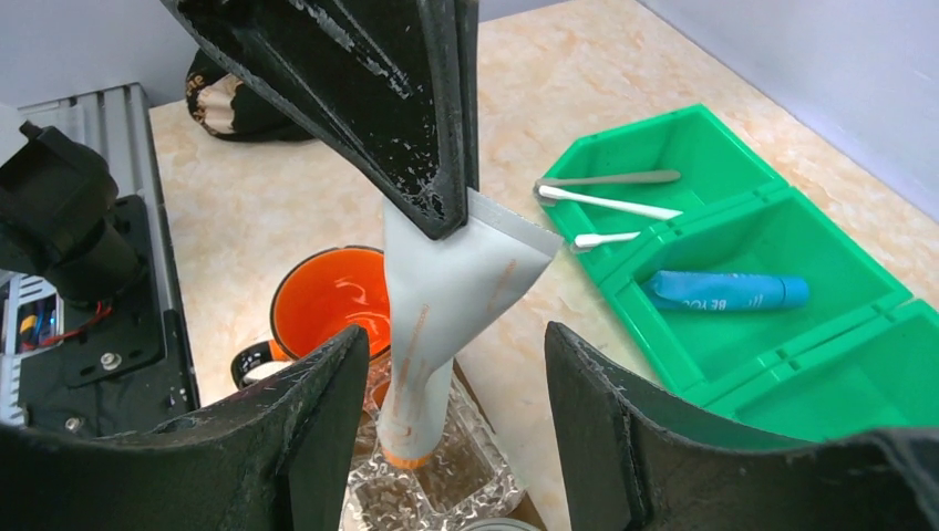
With fake shallow focus locked on the nearest part of the scene, which of the orange mug or the white tube at (457, 277) would look crisper?
=> The white tube
Subtracting the camera distance of the white tube at (457, 277) from that of the blue tube at (692, 292), is the result negative or positive?
=> Positive
Were the orange mug and the blue tube at (692, 292) swapped, would the camera then see the orange mug to the right or left of the blue tube at (692, 292)?
=> Right
To tap the orange mug on the edge farthest from the gripper, which edge should the gripper aim for, left or right as seen by the camera?
=> Left
Facing the camera, which way do I nudge the blue tube at (692, 292) so it gets nearer the white tube at (457, 277), my left or right?
=> Right
